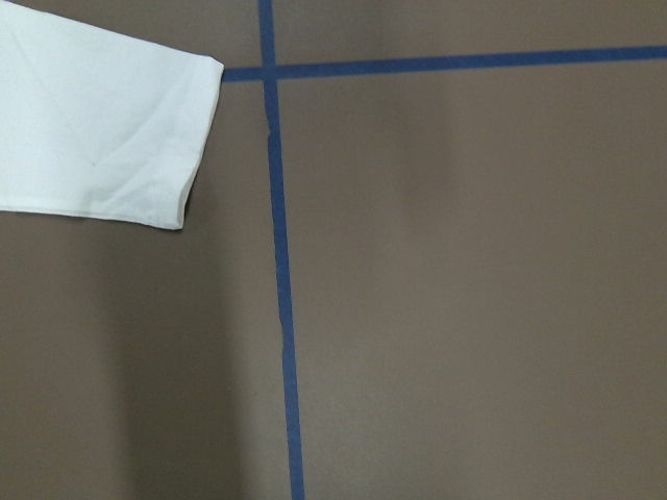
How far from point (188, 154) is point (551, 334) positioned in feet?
0.99

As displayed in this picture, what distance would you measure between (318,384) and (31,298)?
22.0 cm

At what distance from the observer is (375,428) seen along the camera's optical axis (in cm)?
36.4

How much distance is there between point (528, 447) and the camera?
368mm

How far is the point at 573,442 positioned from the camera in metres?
0.37

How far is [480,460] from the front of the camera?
1.204 ft

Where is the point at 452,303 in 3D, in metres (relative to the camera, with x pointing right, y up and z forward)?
(0.089, -0.042, 0.364)

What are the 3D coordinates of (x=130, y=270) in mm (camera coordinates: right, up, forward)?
(-150, -16, 355)

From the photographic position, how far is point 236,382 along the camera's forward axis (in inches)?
14.21

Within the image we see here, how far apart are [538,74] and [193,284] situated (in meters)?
0.30

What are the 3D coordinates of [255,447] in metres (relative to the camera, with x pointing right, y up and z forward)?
(-0.059, -0.150, 0.362)

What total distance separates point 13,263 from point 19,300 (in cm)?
2.8

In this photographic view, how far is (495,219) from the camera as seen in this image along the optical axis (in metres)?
0.36

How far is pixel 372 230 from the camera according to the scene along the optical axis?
35.9cm

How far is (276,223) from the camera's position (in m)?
0.36

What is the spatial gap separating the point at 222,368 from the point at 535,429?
9.52 inches

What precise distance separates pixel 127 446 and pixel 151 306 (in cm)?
10.6

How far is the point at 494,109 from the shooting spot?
0.36 metres
